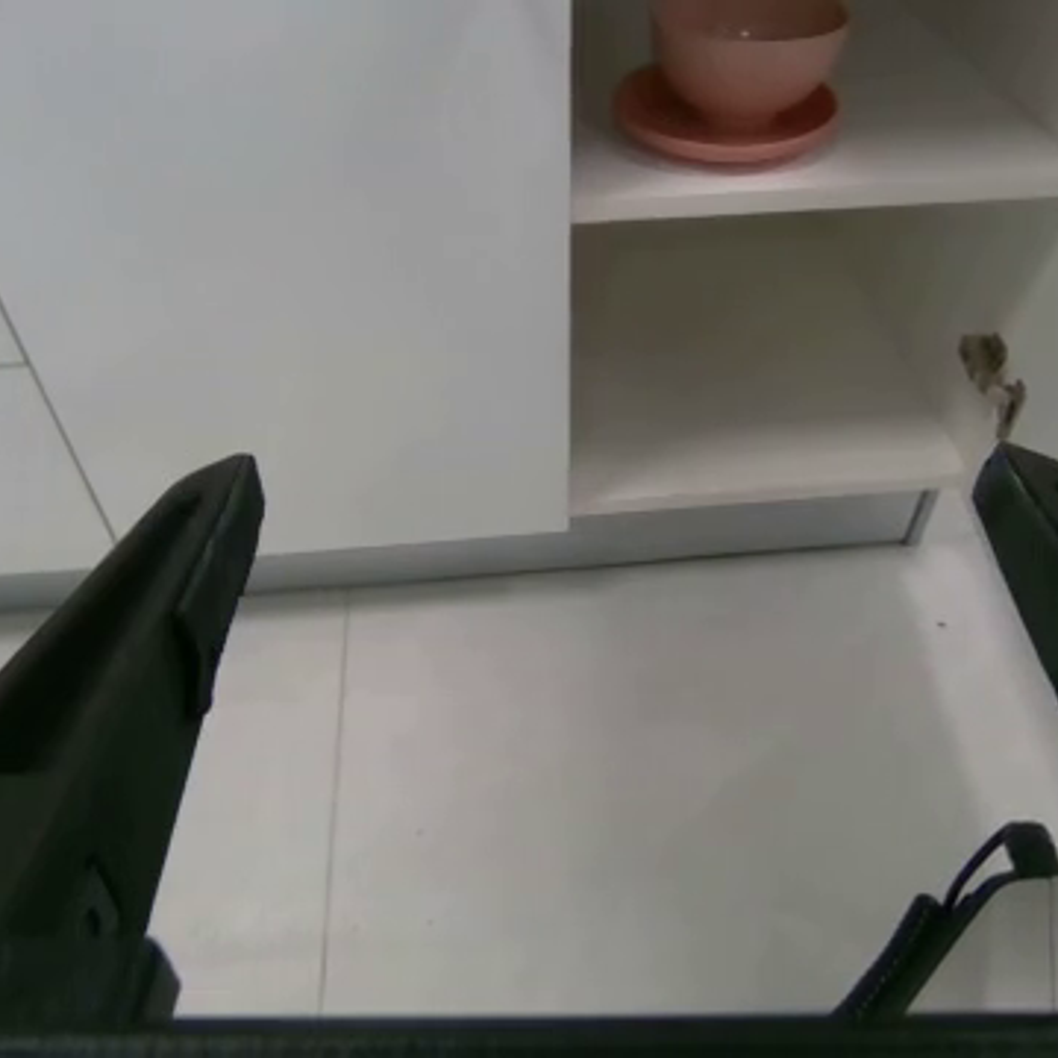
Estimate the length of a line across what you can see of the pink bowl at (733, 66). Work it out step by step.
Actual span ~ 12.2 cm
Edges: (662, 66), (833, 66)
Span in the image = 833 - 662 = 171 px
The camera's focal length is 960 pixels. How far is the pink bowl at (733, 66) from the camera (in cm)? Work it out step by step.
Depth = focal length * actual span / span in the image = 960 * 12.2 / 171 = 68.5 cm
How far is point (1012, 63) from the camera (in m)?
0.74
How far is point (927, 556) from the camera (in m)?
0.95
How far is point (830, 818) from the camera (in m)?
0.77
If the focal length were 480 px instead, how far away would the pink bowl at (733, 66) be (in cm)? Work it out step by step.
Depth = focal length * actual span / span in the image = 480 * 12.2 / 171 = 34.2 cm
